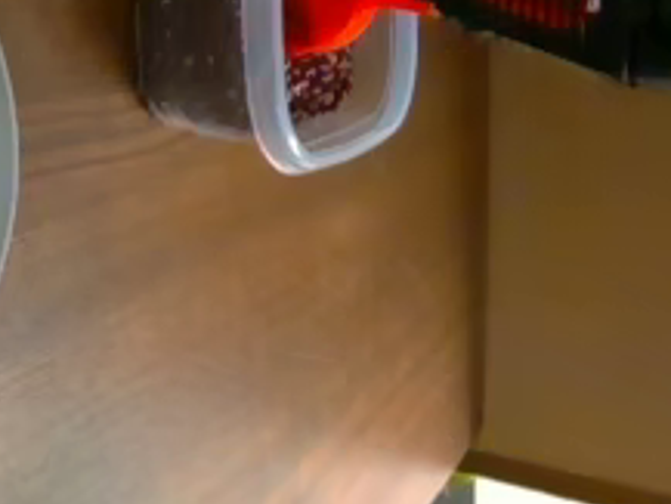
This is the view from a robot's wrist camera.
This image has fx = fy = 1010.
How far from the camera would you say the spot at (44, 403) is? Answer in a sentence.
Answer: The distance from the camera to the spot at (44, 403) is 0.385 meters.
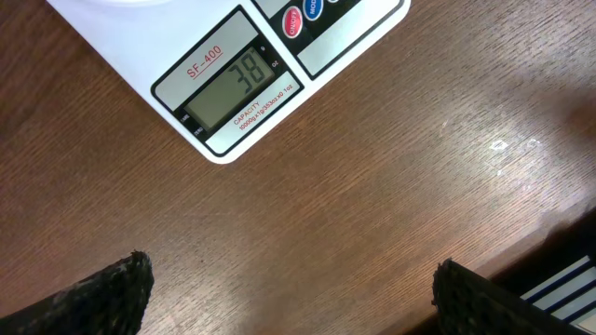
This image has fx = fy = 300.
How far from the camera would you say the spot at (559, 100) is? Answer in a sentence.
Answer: The distance from the camera to the spot at (559, 100) is 0.210 meters.
